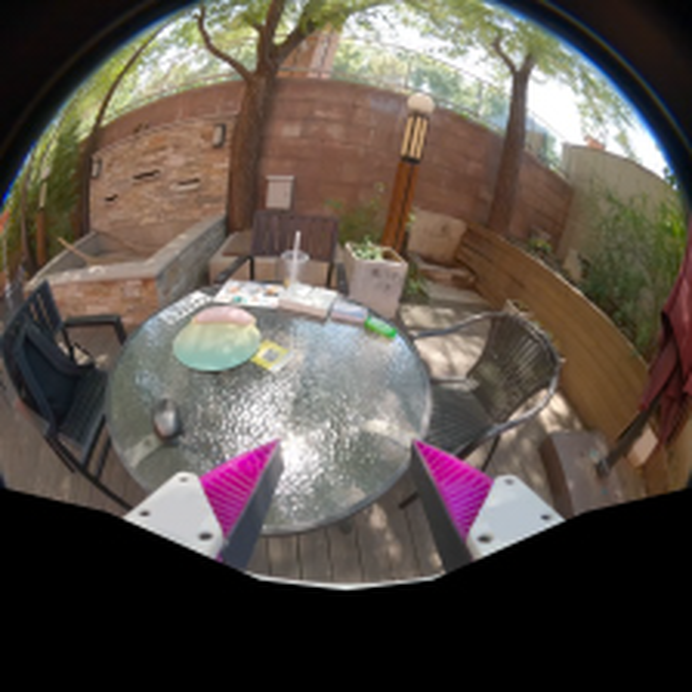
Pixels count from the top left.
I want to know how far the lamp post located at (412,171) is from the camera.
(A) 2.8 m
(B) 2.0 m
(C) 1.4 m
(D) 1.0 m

B

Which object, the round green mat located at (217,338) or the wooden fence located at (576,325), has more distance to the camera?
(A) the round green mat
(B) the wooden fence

B

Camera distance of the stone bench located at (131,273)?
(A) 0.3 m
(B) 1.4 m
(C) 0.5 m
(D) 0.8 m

B

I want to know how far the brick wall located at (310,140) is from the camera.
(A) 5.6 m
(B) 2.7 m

B

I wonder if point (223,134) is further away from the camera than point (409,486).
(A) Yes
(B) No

A

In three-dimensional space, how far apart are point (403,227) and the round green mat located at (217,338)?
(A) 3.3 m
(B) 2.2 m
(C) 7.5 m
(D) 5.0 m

B

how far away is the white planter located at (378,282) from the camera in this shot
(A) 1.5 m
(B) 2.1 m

B

